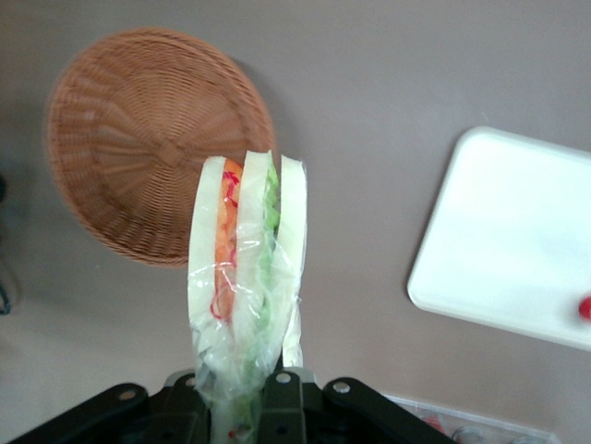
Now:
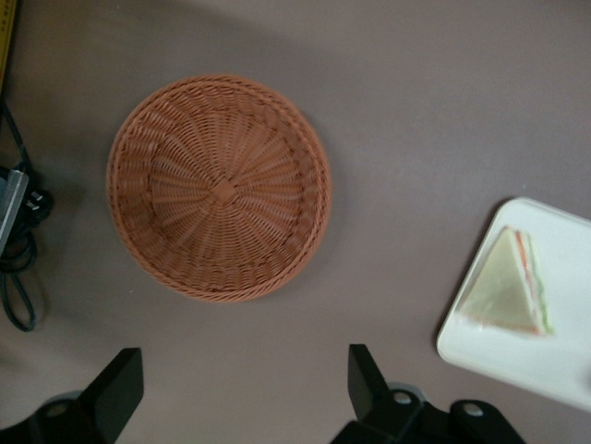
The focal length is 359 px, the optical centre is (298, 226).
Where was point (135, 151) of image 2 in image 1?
[73, 121]
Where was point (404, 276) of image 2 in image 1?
[367, 224]
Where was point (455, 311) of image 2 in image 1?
[423, 255]
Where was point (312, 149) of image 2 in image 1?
[248, 98]
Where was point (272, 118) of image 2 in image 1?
[207, 71]
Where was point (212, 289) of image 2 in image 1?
[172, 255]
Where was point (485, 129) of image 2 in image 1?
[435, 57]
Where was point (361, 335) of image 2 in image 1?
[330, 288]
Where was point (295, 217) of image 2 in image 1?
hidden
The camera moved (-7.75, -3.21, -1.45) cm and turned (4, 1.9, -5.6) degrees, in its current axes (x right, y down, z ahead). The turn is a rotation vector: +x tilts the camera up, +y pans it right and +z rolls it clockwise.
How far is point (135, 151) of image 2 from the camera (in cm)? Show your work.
Same point in image 1: (73, 121)
Lens distortion: small
Corrected for the turn = (73, 121) rotated by (-4, -1.9, 5.6) degrees = (71, 124)
Disparity in x = 71 - 135 = -64 px
Pixels from centre = 71 - 298 = -227 px
Depth = (focal length × move right - pixels from centre × move ahead) / disparity = (359 × (-7.75) - (-227) × (-1.45)) / (-64) = (-2782.25 - 329.15) / (-64) = -3111.4 / (-64) = 48.6 cm
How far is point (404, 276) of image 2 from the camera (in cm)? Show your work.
Same point in image 1: (367, 224)
Lens distortion: small
Corrected for the turn = (367, 224) rotated by (-4, -1.9, 5.6) degrees = (354, 255)
Disparity in x = 354 - 404 = -50 px
Pixels from centre = 354 - 298 = 56 px
Depth = (focal length × move right - pixels from centre × move ahead) / disparity = (359 × (-7.75) - 56 × (-1.45)) / (-50) = (-2782.25 - (-81.2)) / (-50) = -2701.05 / (-50) = 54.0 cm
